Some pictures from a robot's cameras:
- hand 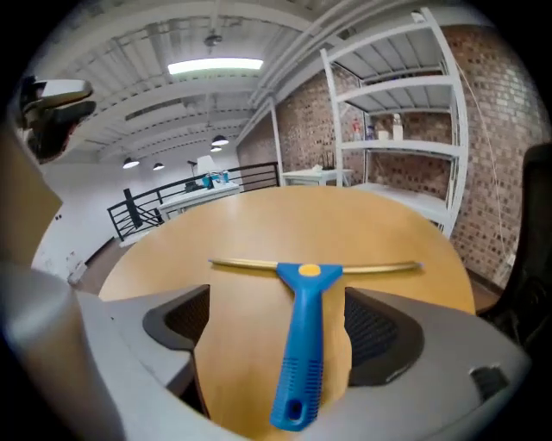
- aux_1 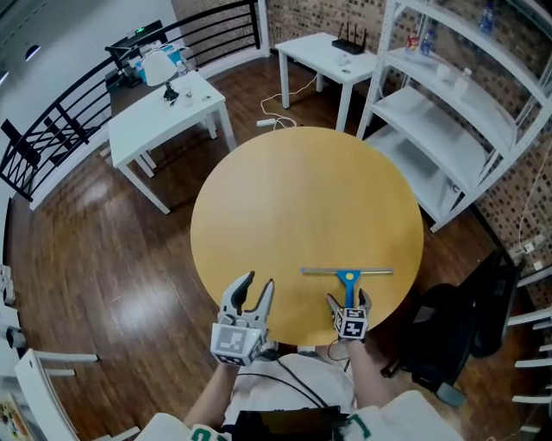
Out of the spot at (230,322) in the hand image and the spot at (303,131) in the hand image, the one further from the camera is the spot at (303,131) in the hand image.
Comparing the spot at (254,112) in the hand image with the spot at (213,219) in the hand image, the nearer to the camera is the spot at (213,219) in the hand image.
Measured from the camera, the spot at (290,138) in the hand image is 9 ft away.
